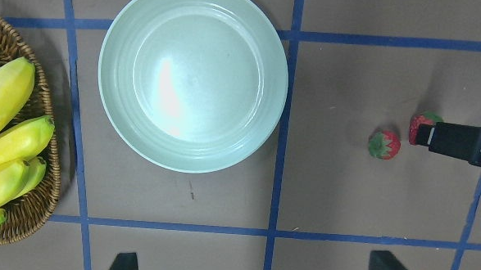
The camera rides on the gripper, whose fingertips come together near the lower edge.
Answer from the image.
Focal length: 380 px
the plate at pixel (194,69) vert. offset from the tool axis, wrist cam - 88 millimeters up.
the strawberry at pixel (383,143) from gripper fingertips - 301 millimeters.
the plate depth (from camera) - 410 millimeters.
sideways offset of the plate from fingertips - 50 millimeters left.
